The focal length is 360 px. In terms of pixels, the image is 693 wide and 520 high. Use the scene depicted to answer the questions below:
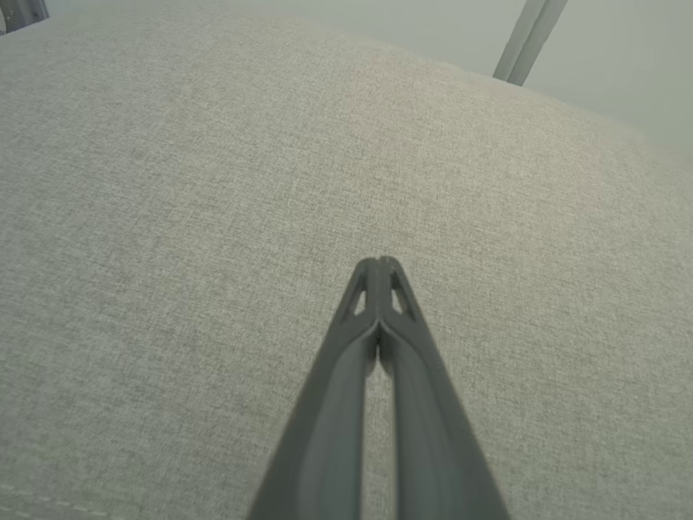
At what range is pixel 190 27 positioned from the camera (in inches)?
12.29

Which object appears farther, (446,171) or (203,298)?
(446,171)

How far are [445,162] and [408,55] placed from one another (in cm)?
20.7

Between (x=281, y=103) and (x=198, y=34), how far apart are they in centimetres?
13.0

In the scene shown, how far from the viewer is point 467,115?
294 millimetres

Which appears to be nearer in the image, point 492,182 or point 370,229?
point 370,229

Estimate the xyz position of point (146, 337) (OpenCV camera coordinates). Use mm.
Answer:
(-78, 30, 144)

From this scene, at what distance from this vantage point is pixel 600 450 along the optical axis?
14.8cm

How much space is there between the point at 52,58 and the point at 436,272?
0.301 m

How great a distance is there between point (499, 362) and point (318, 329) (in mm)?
84

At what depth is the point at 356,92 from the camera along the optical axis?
28.1 cm

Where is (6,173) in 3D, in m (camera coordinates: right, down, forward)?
(-0.165, -0.042, 0.175)

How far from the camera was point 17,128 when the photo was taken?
195 mm

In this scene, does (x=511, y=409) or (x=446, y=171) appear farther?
(x=446, y=171)

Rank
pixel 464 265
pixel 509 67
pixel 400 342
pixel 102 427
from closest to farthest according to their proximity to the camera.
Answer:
pixel 400 342 → pixel 102 427 → pixel 464 265 → pixel 509 67

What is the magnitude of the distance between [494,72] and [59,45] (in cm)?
69.4

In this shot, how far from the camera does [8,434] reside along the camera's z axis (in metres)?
0.120

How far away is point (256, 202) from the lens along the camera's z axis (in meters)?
0.189

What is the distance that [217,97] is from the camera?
0.241 m

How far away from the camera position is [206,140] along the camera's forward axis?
212mm

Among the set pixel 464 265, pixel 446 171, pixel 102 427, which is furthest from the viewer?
pixel 446 171

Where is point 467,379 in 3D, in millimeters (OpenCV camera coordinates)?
(54, 52, 155)
